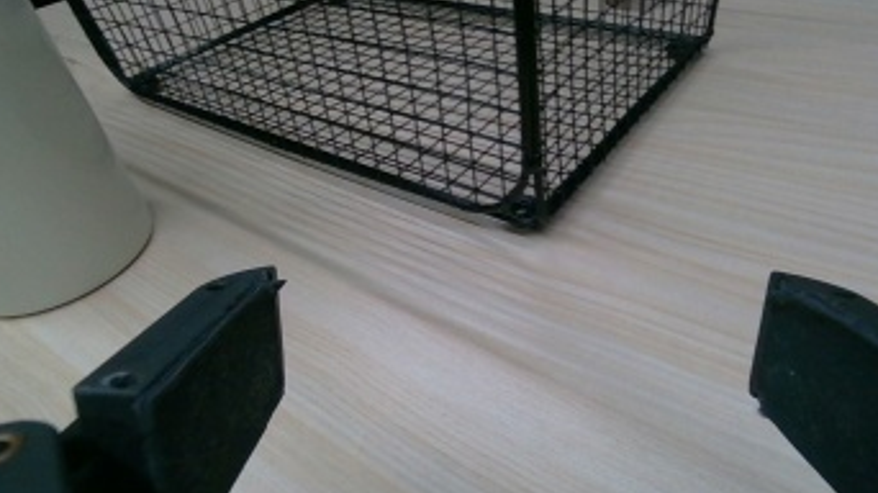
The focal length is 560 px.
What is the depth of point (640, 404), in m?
0.163
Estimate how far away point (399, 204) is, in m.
0.248
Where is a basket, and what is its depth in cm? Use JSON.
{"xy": [432, 70], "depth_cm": 34.5}
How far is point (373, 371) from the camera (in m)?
0.181
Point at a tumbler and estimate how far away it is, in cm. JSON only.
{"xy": [6, 147], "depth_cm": 18.5}
